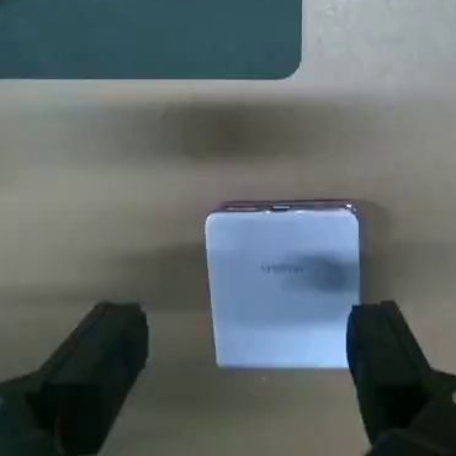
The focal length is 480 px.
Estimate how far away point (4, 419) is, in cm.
8.6
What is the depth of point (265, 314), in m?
0.236
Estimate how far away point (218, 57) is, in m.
0.227
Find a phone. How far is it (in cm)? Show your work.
Location: (281, 285)
Opposite edges: (282, 203), (282, 367)
Apparent size = 367 - 203 = 164 px
Physical size ≈ 8.5 cm
Distance from the camera = focal length × physical size / apparent size = 480 × 8.5 / 164 = 24.9 cm
